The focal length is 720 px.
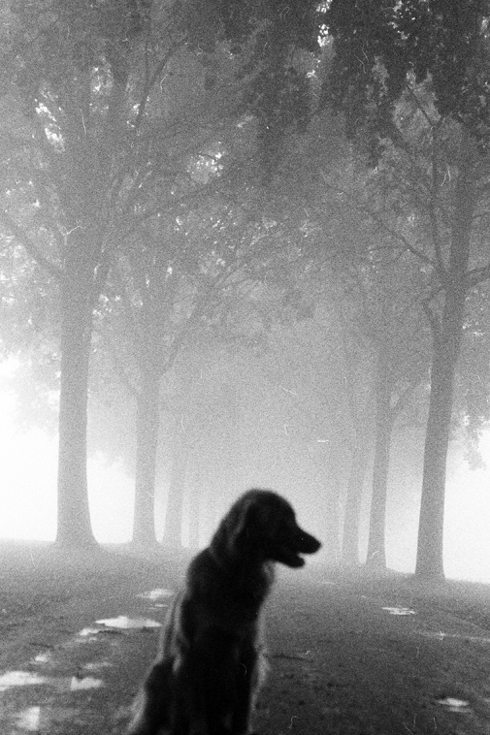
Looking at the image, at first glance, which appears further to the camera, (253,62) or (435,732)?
(253,62)

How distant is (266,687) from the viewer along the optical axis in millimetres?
6192

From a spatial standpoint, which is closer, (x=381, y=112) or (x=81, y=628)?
(x=81, y=628)

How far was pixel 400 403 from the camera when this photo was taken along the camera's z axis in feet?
87.8

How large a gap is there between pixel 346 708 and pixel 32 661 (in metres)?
2.99

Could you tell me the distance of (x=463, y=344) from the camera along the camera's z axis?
2590 cm

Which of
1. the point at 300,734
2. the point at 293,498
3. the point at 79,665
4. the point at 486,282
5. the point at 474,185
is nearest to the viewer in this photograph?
the point at 300,734

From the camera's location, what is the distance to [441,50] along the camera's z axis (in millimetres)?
11685

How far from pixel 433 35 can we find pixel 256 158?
6897mm

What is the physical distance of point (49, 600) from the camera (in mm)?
10992

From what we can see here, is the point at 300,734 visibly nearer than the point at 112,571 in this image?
Yes

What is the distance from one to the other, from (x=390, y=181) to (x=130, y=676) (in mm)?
17328

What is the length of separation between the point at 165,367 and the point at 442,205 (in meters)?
11.5

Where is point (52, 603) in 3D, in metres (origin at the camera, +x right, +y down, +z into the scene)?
(-2.88, 3.54, 10.80)

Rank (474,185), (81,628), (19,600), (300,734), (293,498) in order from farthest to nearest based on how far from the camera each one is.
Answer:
(293,498)
(474,185)
(19,600)
(81,628)
(300,734)

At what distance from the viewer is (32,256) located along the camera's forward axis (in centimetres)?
2113

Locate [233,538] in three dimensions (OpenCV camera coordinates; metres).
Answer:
(-0.07, 0.97, 4.09)

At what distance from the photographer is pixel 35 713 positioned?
16.7 ft

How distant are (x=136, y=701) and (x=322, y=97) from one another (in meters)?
13.1

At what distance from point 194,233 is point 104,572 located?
12.0 metres

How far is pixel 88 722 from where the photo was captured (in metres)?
4.85

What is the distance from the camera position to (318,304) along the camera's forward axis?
31.2 m

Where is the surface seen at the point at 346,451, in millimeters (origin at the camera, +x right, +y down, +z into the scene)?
(5400, 4454, 38684)
